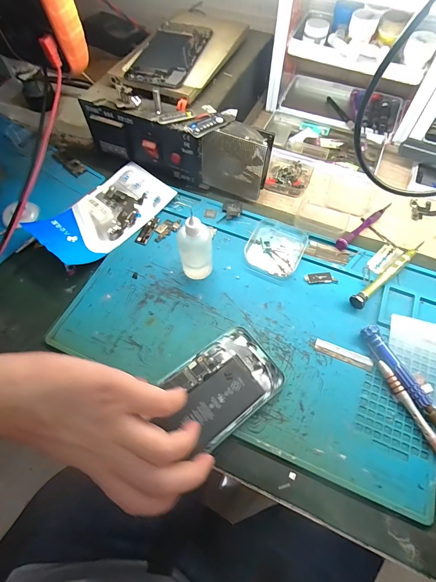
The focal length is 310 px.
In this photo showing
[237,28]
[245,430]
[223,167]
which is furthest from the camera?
[237,28]

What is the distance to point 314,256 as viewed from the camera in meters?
0.36

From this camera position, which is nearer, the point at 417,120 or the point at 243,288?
the point at 243,288

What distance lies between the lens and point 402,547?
0.23 metres

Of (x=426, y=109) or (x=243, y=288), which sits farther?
(x=426, y=109)

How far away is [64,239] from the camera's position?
0.36m

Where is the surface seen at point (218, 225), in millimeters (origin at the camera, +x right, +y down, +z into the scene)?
(1, -81, 380)

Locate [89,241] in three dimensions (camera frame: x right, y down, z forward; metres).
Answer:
(-0.153, -0.059, 0.364)

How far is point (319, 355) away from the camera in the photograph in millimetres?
306

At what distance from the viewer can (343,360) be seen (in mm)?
303

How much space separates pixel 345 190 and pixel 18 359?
0.42 metres

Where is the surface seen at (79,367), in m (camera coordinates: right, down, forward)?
(-0.091, 0.050, 0.200)

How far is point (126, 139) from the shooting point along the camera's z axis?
0.39 m

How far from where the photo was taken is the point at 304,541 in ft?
1.43

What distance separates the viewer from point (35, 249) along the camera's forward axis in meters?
0.37

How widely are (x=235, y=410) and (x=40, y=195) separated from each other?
1.154 ft

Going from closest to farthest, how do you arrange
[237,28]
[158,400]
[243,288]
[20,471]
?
1. [158,400]
2. [243,288]
3. [237,28]
4. [20,471]

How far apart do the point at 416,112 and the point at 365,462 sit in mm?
440

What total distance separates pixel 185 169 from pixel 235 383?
267mm

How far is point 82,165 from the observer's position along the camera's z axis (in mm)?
414

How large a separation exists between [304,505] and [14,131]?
566 mm

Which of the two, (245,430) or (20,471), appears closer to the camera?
(245,430)

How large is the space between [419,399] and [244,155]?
0.30 m
